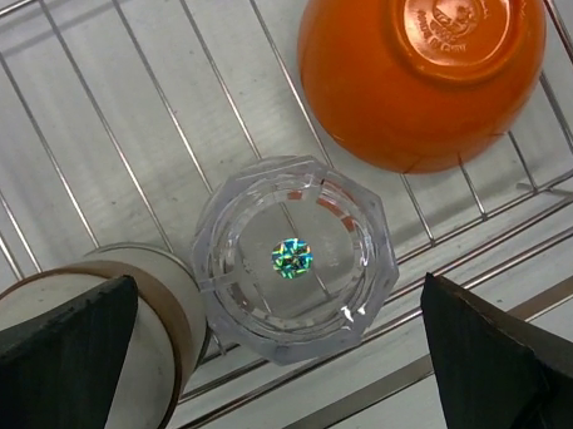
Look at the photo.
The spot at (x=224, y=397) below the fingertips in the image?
Yes.
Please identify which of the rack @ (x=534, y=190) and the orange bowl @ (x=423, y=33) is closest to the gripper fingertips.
Of the rack @ (x=534, y=190) and the orange bowl @ (x=423, y=33), the one the claw is nearest to is the orange bowl.
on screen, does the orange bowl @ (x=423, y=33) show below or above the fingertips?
In the photo, the orange bowl @ (x=423, y=33) is above the fingertips.
